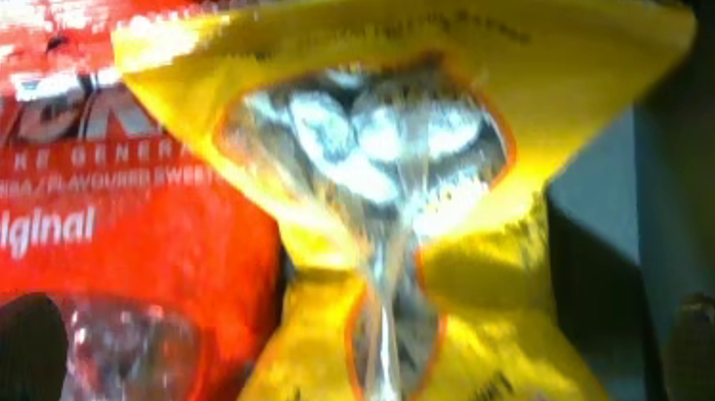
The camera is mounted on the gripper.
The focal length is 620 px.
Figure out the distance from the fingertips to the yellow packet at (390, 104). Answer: The yellow packet at (390, 104) is 4.4 centimeters away.
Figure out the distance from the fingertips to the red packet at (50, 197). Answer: The red packet at (50, 197) is 8.2 centimeters away.
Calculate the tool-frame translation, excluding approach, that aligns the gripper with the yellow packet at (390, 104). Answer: It's 0.5 centimeters right and 2.5 centimeters up in the gripper's frame.
